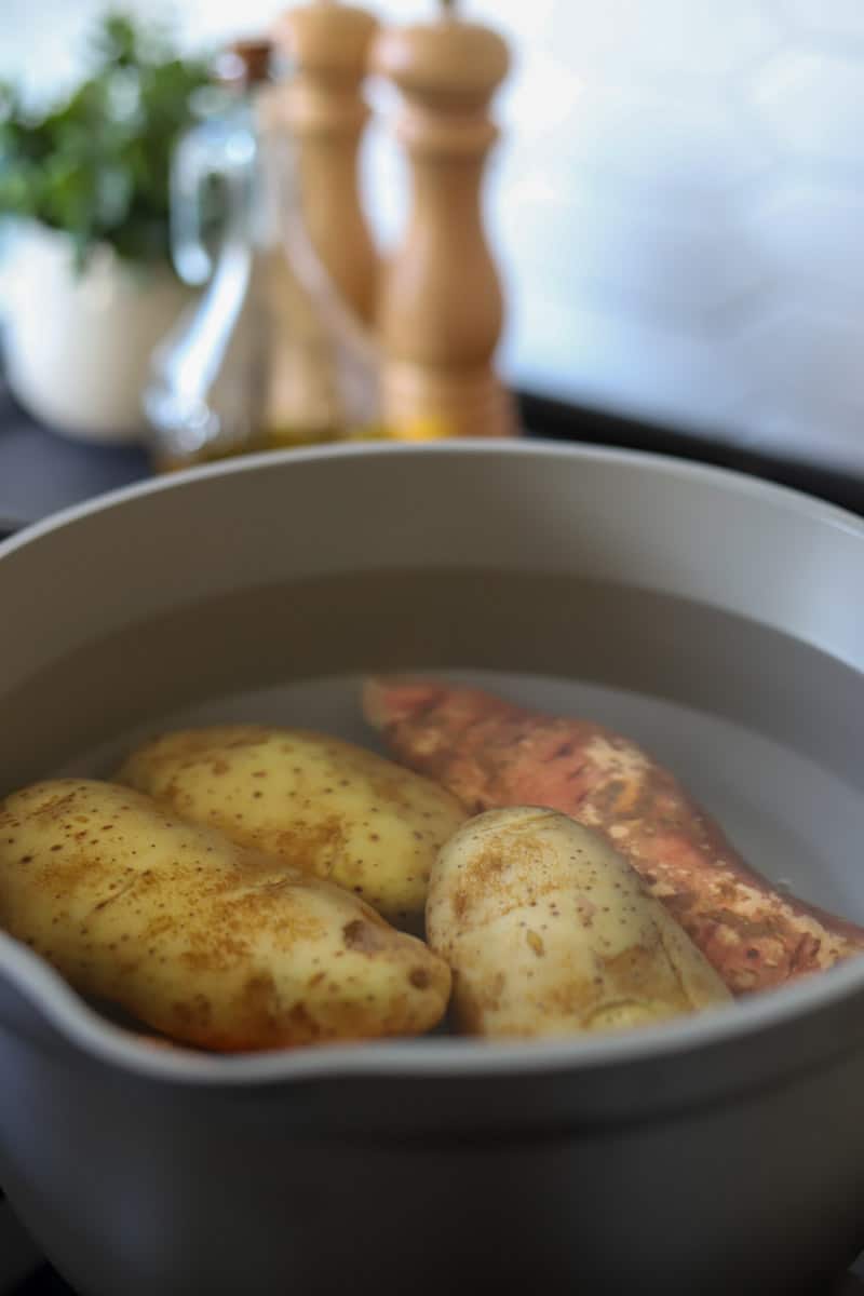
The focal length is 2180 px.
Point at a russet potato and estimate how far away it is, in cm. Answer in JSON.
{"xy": [307, 805], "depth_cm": 66.8}
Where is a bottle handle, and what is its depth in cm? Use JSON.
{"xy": [193, 188], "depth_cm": 99.1}
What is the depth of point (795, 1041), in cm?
50.7
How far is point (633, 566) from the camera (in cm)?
75.6
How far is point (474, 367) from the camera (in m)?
1.062
